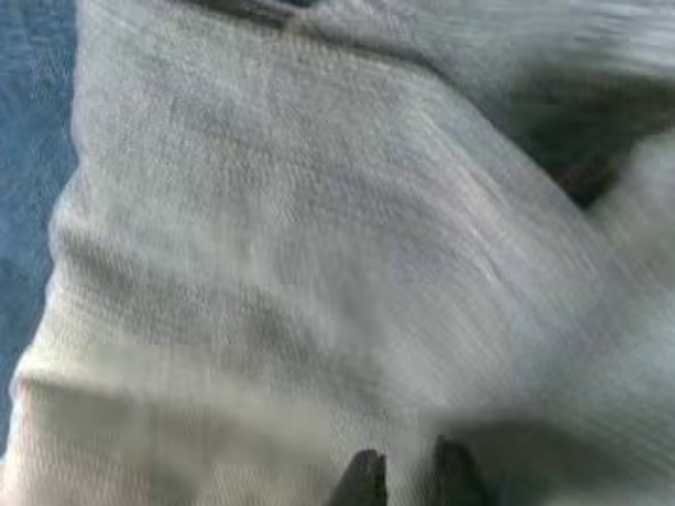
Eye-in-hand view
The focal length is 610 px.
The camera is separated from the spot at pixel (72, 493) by 5.1 inches.
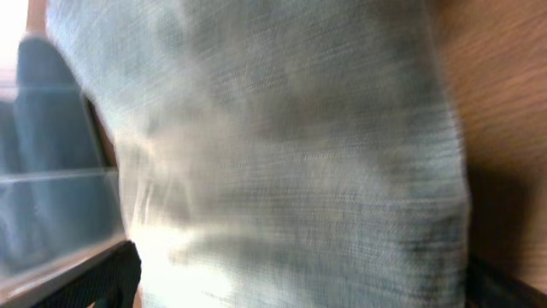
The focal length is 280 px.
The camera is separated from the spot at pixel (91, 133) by 12.0 inches.
